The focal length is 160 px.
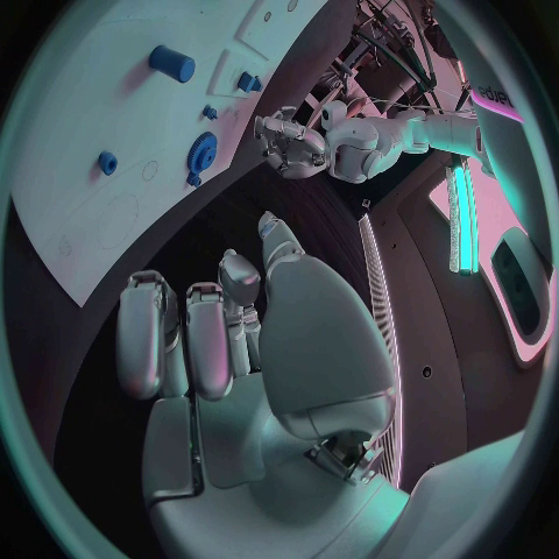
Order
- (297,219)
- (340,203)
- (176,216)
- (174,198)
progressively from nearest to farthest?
(174,198) < (176,216) < (297,219) < (340,203)

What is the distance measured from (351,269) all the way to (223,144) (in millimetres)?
1672

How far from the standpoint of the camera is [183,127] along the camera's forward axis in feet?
0.468

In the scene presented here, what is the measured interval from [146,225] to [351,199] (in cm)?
318.2

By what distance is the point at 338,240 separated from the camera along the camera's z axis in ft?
5.359

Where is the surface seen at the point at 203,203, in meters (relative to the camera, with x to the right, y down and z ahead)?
(-0.200, -0.169, 0.390)

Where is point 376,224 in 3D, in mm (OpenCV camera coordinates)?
(1858, -803, 2443)

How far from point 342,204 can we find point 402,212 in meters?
1.053

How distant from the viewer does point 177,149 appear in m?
0.161

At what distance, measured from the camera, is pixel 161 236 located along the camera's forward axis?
26.9 centimetres

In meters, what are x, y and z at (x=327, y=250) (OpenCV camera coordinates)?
(0.478, -0.204, 1.364)

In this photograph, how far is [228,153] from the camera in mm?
316

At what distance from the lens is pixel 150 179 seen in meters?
0.148

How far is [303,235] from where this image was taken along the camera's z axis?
1.147m

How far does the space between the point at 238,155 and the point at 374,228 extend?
2824mm

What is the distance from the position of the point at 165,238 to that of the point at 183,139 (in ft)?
0.635

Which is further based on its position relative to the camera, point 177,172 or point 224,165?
point 224,165

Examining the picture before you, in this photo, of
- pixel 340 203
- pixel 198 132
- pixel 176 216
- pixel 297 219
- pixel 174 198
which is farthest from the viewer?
pixel 340 203

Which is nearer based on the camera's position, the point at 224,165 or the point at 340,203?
the point at 224,165

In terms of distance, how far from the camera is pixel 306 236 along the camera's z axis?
1173 millimetres

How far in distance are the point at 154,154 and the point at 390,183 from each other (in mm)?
3611

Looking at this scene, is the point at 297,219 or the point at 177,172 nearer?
the point at 177,172

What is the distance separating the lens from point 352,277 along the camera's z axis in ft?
5.164
